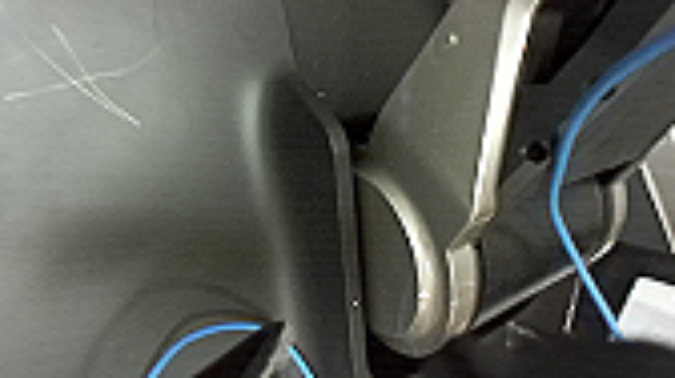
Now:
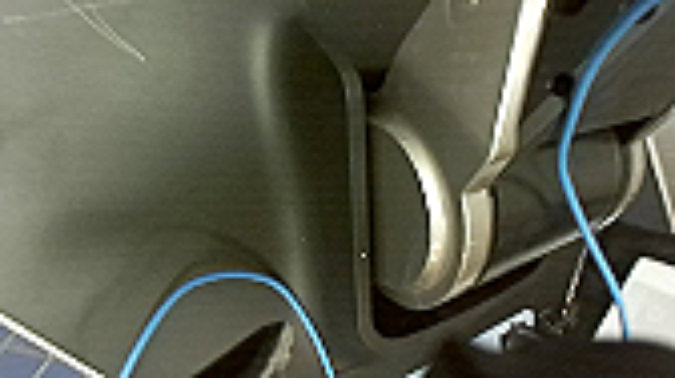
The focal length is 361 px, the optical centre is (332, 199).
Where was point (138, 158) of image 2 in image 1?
[133, 218]
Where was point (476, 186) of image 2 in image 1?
[459, 243]
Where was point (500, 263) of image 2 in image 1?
[490, 307]
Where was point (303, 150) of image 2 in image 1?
[294, 202]
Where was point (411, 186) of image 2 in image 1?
[400, 242]
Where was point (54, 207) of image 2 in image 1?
[49, 271]
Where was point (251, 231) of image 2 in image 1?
[244, 282]
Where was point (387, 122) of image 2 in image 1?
[374, 176]
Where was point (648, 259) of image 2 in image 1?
[648, 279]
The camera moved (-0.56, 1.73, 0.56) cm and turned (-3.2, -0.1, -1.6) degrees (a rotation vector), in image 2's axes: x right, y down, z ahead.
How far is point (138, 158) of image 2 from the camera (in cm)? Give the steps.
Same point in image 1: (133, 218)
Lens distortion: small
With the camera's turn undone = (133, 218) rotated by (3.2, 0.1, 1.6) degrees = (134, 192)
Shift in y = 192 − 158 = 34 px
Pixels from centre = 192 − 199 = -7 px
Depth = (focal length × move down − pixels from centre × move ahead) / shift = (361 × 1.73 − (-7) × 0.56) / 34 = (624.53 − (-3.92)) / 34 = 628.45 / 34 = 18.5 cm
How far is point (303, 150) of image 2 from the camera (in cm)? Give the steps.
Same point in image 1: (294, 202)
Lens distortion: small
With the camera's turn undone = (294, 202) rotated by (3.2, 0.1, 1.6) degrees = (295, 181)
Shift in y = 181 − 150 = 31 px
Pixels from centre = 181 − 199 = -18 px
Depth = (focal length × move down − pixels from centre × move ahead) / shift = (361 × 1.73 − (-18) × 0.56) / 31 = (624.53 − (-10.08)) / 31 = 634.61 / 31 = 20.5 cm
